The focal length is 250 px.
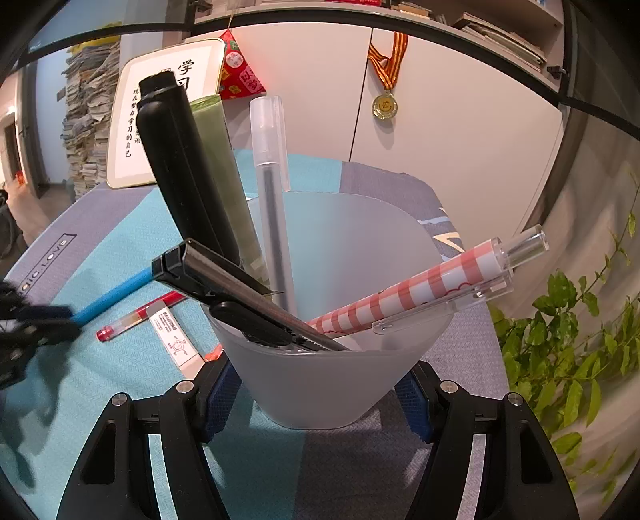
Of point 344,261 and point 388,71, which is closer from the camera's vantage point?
point 344,261

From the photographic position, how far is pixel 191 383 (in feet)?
0.240

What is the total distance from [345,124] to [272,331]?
57.3 cm

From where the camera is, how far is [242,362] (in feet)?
0.210

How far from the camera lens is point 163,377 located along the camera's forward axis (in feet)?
0.384

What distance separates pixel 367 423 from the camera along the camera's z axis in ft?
0.377

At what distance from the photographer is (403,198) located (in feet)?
1.064

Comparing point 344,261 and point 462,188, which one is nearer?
point 344,261

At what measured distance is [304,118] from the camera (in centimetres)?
51.0

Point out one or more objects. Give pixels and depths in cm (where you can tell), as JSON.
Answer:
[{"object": "leafy plant", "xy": [567, 340]}, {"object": "medal", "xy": [385, 106], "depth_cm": 43.5}, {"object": "frosted cup", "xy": [331, 384], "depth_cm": 6.5}, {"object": "blue pen", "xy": [112, 296], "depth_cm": 14.4}]

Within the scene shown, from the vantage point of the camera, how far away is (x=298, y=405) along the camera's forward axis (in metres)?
0.079

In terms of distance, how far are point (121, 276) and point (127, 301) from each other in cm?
3.4

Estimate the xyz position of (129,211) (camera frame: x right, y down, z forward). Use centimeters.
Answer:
(-23.5, -7.7, 23.5)

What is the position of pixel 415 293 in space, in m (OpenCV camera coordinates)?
(0.025, 0.005, 0.060)

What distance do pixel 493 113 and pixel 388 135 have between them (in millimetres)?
274

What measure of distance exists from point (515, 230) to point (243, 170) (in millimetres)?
713

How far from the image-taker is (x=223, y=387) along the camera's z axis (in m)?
0.078

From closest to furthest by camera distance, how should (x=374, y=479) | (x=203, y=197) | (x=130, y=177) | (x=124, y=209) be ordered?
1. (x=203, y=197)
2. (x=374, y=479)
3. (x=124, y=209)
4. (x=130, y=177)
